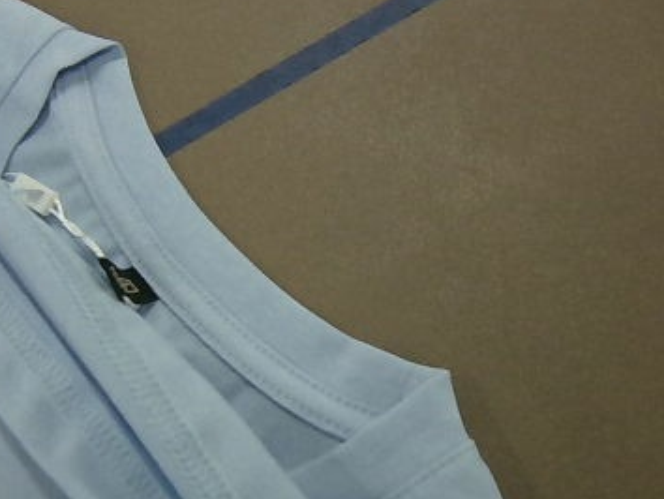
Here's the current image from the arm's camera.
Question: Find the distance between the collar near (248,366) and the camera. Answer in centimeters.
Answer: Close to 22.5 cm.

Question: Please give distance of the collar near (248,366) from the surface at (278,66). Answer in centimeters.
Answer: That's roughly 10.3 cm.

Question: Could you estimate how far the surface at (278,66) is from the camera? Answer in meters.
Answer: About 0.279 m.

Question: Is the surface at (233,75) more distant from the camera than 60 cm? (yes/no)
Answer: No

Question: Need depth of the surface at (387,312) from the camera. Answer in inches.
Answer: Looks like 8.9 in.

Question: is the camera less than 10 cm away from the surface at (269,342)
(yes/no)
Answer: No

